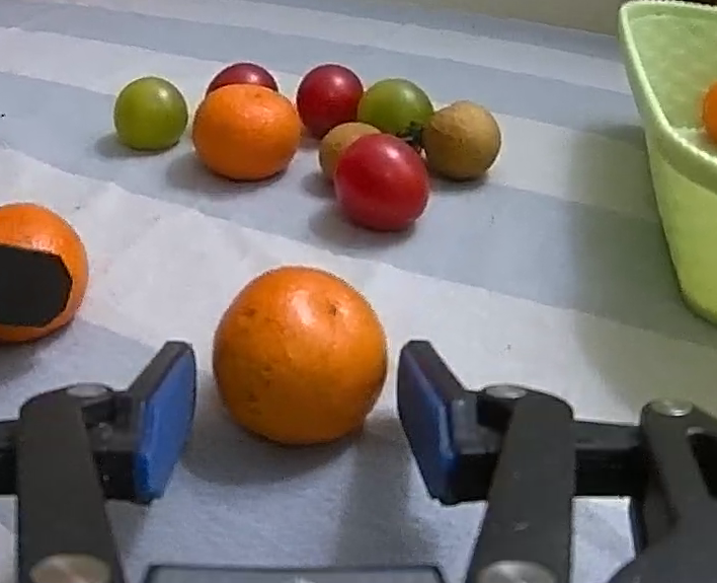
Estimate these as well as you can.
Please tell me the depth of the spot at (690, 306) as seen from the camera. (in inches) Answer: 8.0in.
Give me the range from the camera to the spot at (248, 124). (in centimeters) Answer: 24.7cm.
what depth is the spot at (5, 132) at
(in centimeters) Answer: 29.1cm.
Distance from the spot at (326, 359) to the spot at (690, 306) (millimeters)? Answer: 122mm.
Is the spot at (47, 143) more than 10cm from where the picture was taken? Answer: Yes.
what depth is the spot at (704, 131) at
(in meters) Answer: 0.291m.
